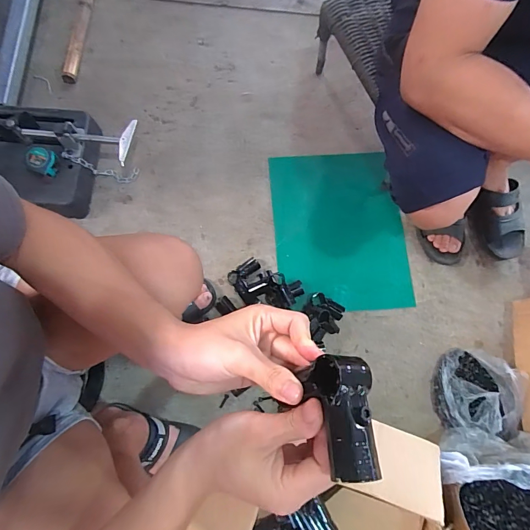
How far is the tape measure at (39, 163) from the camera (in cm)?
79.8
